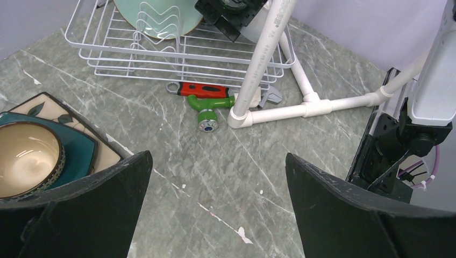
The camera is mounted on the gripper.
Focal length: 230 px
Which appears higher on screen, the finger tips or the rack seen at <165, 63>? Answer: The rack seen at <165, 63> is higher in the camera image.
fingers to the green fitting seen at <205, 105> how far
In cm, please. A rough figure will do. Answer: 33 centimetres, roughly.
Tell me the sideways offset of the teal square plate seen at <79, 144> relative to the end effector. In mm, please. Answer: Roughly 239 millimetres to the left for the teal square plate seen at <79, 144>.
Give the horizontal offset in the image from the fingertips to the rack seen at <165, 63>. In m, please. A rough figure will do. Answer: It comes to 0.12 metres to the left.
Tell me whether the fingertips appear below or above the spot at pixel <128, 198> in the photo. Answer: In the photo, the fingertips are above the spot at pixel <128, 198>.
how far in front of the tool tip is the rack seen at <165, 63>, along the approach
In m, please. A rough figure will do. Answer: Approx. 0.32 metres.
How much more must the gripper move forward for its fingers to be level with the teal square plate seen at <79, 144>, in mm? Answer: 139 millimetres ahead.
